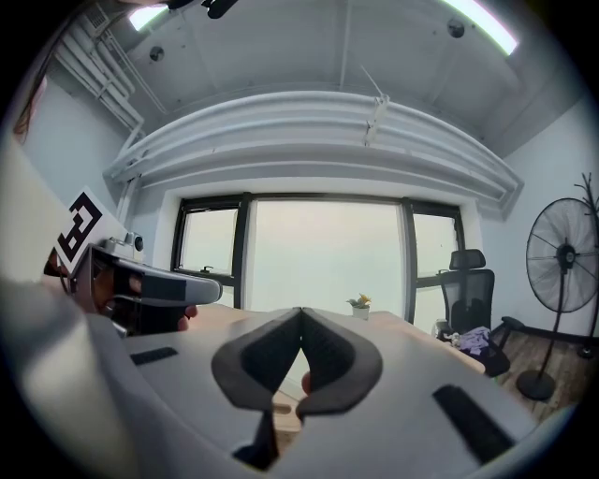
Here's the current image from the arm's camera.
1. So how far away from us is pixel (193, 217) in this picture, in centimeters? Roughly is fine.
Roughly 147 centimeters.
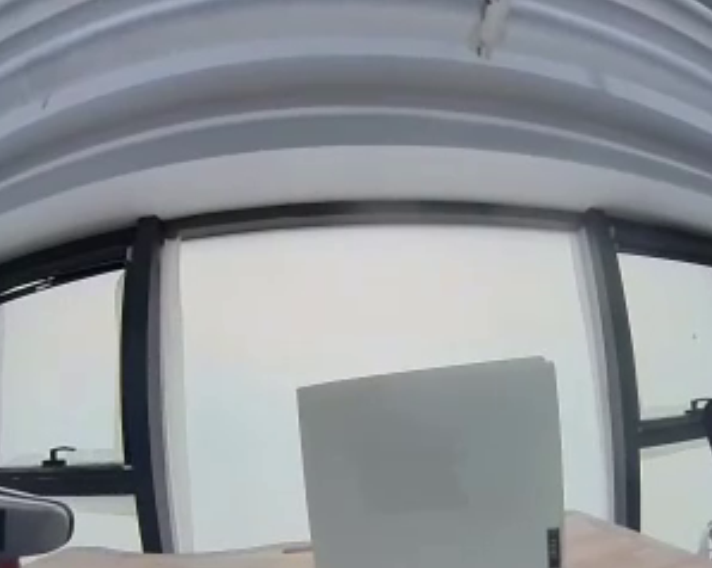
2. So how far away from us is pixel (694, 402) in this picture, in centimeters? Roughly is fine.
Roughly 114 centimeters.
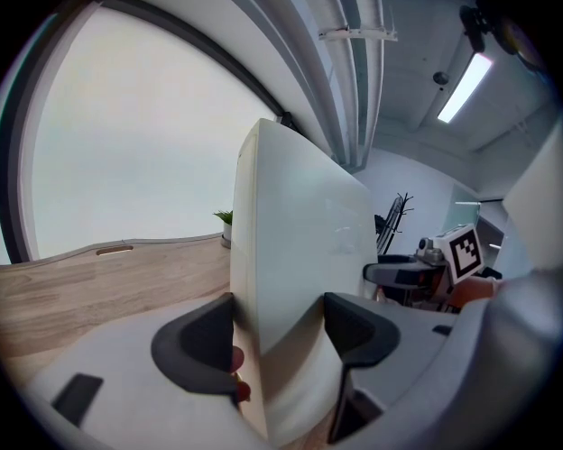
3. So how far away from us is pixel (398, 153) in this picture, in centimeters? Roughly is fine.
Roughly 212 centimeters.
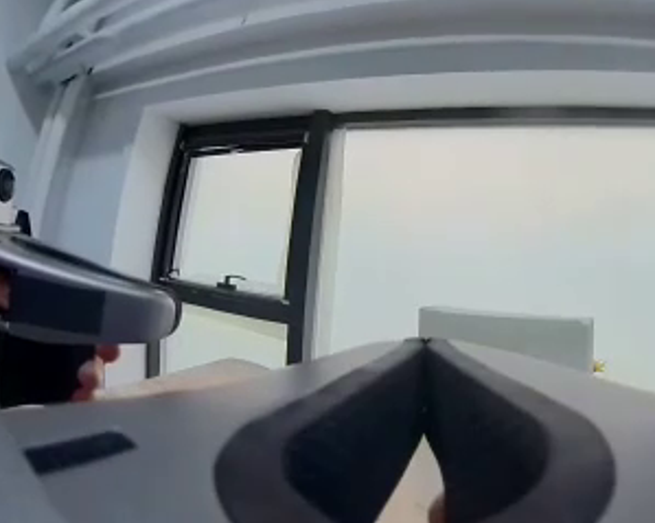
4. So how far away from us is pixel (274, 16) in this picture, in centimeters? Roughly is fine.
Roughly 111 centimeters.
